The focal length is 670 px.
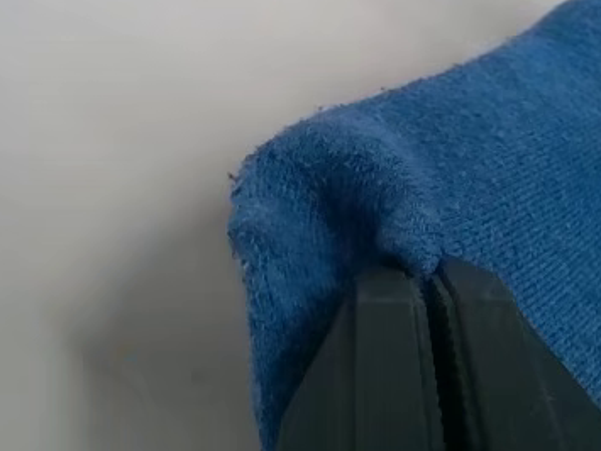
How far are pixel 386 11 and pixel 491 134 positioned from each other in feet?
0.30

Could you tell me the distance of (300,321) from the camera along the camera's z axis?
0.09 m

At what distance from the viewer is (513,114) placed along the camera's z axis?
124mm

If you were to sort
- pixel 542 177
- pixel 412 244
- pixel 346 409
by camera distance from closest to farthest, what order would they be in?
1. pixel 346 409
2. pixel 412 244
3. pixel 542 177

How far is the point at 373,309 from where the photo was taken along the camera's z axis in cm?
7.5

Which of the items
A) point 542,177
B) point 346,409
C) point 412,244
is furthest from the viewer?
point 542,177

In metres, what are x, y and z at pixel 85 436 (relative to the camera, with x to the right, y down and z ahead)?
(-0.033, 0.032, 0.104)

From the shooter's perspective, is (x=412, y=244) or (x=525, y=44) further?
(x=525, y=44)

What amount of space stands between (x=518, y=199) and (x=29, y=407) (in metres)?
0.09

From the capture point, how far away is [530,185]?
116 millimetres

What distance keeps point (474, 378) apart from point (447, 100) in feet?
0.22

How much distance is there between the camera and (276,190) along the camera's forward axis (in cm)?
10.0

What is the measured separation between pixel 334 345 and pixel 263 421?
0.02 meters

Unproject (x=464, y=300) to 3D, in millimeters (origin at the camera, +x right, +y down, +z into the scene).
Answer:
(19, 9, 76)

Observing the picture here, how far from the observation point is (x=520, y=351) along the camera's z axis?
6.9 centimetres

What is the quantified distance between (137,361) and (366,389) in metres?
0.06

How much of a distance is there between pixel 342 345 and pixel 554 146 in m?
0.07

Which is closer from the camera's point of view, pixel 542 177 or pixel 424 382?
pixel 424 382

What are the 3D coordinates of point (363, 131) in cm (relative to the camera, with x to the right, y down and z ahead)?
(1.0, -1.5, 10.4)

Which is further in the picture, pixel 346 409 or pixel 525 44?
pixel 525 44

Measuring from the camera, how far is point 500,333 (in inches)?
2.81

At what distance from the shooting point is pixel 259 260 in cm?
9.4

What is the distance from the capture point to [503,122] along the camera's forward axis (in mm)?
122
